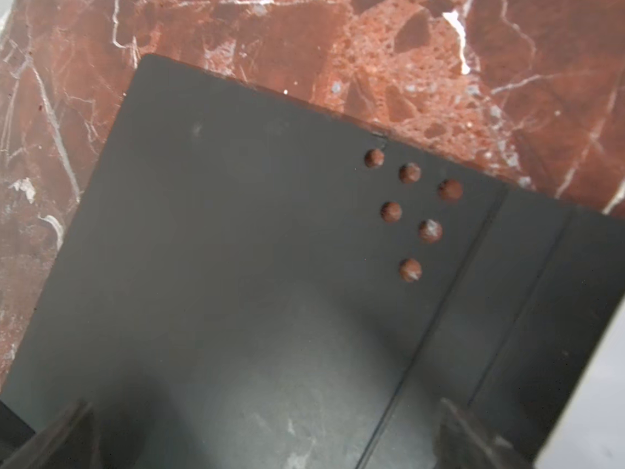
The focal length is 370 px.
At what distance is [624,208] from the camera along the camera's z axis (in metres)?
0.120

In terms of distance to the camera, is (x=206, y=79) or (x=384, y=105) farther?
(x=206, y=79)

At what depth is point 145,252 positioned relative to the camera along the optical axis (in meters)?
0.206

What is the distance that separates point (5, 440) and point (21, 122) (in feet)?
0.917

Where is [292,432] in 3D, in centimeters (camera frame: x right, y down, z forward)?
(-0.9, 7.2, 15.2)

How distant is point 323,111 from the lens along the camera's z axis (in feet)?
0.552

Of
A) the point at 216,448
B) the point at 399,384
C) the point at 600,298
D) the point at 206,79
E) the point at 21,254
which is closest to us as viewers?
the point at 600,298

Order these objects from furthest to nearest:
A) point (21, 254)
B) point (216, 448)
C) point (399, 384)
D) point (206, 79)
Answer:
point (21, 254) > point (206, 79) > point (216, 448) > point (399, 384)

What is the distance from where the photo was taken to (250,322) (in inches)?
6.59

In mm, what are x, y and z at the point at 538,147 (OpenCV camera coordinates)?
(72, -27, 131)

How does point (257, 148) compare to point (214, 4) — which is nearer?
point (257, 148)

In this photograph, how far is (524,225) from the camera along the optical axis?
127 mm

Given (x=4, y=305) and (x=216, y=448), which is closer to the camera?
(x=216, y=448)

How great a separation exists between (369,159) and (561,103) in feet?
0.206

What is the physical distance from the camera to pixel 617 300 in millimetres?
115

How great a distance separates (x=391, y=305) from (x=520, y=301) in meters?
0.039

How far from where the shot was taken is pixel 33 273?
10.45 inches

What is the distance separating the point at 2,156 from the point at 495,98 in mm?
417

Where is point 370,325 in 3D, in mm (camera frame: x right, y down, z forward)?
(20, 31, 144)

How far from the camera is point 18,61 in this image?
13.52 inches

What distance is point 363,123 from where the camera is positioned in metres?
0.159

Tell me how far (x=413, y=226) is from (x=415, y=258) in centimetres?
1.1

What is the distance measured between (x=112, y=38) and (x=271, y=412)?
0.274 meters
